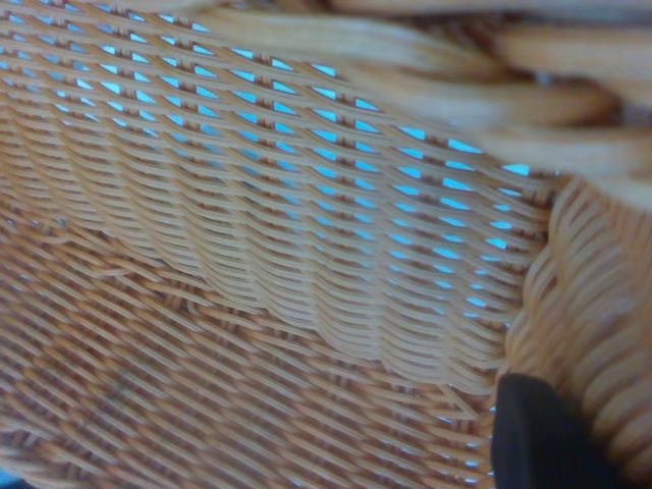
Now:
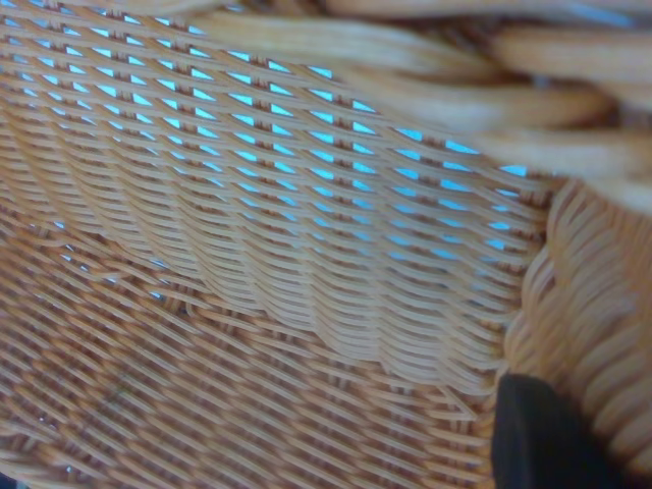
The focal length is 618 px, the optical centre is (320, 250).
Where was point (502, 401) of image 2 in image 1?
on the gripper
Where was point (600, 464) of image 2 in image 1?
on the gripper
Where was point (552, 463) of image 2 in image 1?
on the gripper
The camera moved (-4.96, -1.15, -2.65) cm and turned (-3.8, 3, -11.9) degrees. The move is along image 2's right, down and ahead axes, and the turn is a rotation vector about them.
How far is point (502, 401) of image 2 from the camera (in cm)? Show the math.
Match in image 1: it moves with the camera, so can't triangulate
Depth ≈ 12.2 cm
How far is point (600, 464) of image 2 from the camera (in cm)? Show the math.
Match in image 1: it moves with the camera, so can't triangulate
Depth ≈ 9.1 cm
